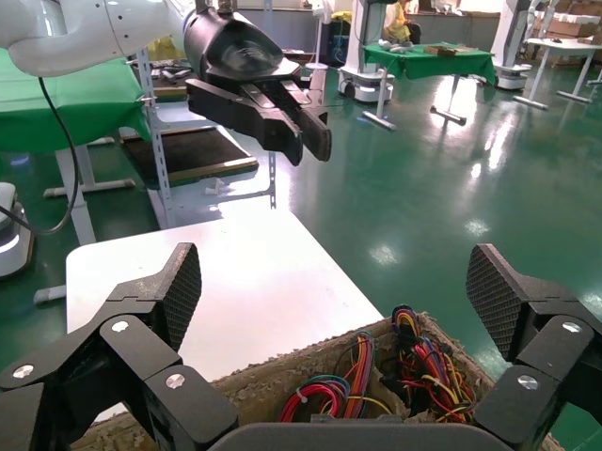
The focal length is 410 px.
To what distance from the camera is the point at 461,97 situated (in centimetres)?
502.6

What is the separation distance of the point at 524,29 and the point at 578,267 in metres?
4.58

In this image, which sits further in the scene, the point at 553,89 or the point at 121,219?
the point at 553,89

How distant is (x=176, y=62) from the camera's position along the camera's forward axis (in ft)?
6.76

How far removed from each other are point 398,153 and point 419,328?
3.17 meters

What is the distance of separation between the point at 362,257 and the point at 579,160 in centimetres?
257.1

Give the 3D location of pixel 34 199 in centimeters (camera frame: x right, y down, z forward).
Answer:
(-161.2, -15.5, 248.6)

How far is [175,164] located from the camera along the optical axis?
6.209ft

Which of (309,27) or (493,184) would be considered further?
(309,27)

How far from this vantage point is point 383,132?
386.8 cm

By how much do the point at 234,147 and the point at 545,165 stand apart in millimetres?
2708

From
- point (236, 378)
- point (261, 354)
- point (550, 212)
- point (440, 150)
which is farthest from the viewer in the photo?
point (440, 150)

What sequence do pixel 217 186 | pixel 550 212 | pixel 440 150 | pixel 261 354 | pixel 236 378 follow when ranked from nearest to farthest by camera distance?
1. pixel 236 378
2. pixel 261 354
3. pixel 217 186
4. pixel 550 212
5. pixel 440 150

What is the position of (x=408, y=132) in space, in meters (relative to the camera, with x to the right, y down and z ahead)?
(1.022, -0.878, 3.886)

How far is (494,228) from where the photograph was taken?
254.6 cm

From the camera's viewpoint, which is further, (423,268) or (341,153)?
(341,153)

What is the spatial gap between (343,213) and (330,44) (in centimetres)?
408.6

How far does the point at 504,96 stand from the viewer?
5166 millimetres

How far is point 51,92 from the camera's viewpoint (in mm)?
1387

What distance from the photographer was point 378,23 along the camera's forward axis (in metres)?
4.34

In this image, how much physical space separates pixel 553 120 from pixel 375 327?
4932 millimetres

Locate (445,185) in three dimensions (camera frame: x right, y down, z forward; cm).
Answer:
(105.7, -29.1, 298.9)

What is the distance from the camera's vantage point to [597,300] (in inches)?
80.20
